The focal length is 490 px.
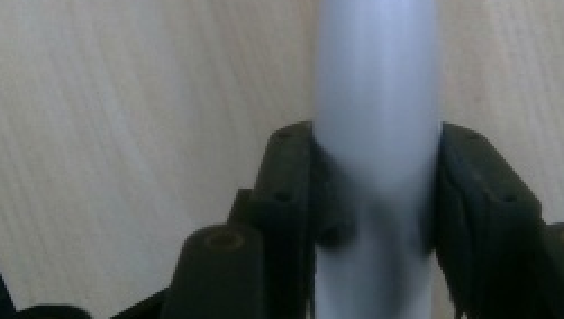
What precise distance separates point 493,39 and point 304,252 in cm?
7.2

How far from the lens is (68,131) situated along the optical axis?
13.0cm

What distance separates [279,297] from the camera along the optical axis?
7.5cm

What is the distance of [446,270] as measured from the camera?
8.5 centimetres

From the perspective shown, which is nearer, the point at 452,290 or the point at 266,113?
the point at 452,290

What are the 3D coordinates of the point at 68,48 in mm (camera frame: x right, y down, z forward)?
(-53, -28, 125)

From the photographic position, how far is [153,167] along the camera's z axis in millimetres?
129

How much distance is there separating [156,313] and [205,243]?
0.01 meters

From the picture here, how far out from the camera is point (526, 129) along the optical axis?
0.373 ft

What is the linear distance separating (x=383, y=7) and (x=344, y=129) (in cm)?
2.1

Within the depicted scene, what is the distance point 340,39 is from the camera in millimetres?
80

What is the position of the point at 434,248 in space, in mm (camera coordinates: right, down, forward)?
(29, 17, 91)

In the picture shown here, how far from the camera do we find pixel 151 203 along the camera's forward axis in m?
0.13

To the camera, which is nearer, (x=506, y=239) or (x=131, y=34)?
(x=506, y=239)

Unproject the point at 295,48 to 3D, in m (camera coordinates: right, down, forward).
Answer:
(0.003, -0.027, 0.117)

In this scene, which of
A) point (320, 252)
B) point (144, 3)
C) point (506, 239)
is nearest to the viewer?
point (506, 239)

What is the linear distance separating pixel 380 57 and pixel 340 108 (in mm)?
11

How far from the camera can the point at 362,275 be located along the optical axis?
0.09 m

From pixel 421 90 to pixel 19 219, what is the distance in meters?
0.11

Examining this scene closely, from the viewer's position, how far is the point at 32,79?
5.03 inches

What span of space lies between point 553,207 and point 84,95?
12.1cm

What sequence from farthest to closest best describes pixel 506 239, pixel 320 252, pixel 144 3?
pixel 144 3 → pixel 320 252 → pixel 506 239

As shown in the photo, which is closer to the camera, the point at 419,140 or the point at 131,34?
the point at 419,140
